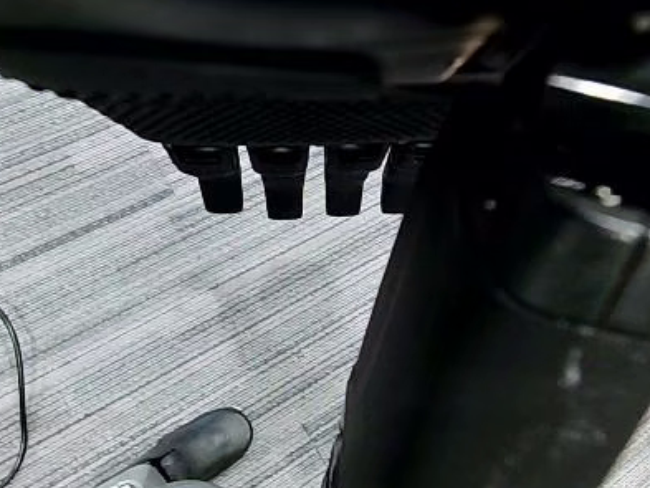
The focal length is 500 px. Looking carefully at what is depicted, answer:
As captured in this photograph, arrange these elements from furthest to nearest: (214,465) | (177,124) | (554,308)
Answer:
(214,465), (177,124), (554,308)

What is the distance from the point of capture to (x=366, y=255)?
2.167 ft

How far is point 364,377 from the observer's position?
0.065 meters

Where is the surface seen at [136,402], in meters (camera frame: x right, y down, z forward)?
(-0.220, 0.186, 0.575)

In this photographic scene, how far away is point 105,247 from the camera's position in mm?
612

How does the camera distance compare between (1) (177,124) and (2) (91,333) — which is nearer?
(1) (177,124)

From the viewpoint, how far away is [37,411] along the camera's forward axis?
1.810 feet

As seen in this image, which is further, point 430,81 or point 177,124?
point 177,124

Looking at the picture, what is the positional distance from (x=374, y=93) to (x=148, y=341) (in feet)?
1.935

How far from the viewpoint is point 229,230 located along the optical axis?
646mm

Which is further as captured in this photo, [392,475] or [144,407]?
[144,407]

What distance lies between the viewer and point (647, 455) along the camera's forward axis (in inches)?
26.67

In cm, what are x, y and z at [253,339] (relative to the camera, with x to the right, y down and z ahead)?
(-8.8, 12.0, 61.6)

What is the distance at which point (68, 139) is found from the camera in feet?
2.073

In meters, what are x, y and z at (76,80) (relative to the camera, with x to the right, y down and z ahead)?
(-0.031, -0.020, 0.064)

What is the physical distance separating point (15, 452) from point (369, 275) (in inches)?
17.95

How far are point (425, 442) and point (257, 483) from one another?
58.1 centimetres

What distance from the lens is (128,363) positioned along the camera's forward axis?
0.584 m

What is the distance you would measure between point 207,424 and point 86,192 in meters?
0.318

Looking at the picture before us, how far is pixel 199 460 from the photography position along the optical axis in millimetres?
554

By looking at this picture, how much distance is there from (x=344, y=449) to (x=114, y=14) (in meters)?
0.059

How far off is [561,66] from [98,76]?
5.3 cm

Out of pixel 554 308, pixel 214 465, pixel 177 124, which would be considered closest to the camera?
pixel 554 308
